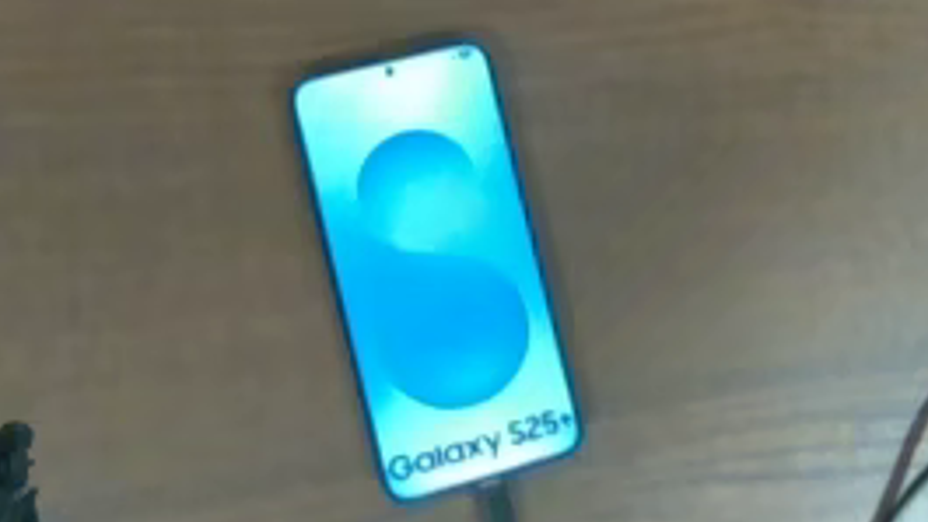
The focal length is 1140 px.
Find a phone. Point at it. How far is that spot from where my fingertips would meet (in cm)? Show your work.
Where the fingertips would meet: pixel (566, 506), depth ≈ 9.5 cm
Phone: pixel (400, 117), depth ≈ 42.0 cm
Ahead = object depth - fingertip depth = 42.0 - 9.5 = 32.5 cm
Right of the fingertips ≈ -6.4 cm
Down from the fingertips ≈ -2.9 cm
Distance = √(ahead² + right² + down²) = √(32.5² + (-6.4)² + (-2.9)²) = 33.3 cm
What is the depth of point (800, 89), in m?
0.463
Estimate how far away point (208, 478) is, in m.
0.403
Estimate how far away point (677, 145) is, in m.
0.450
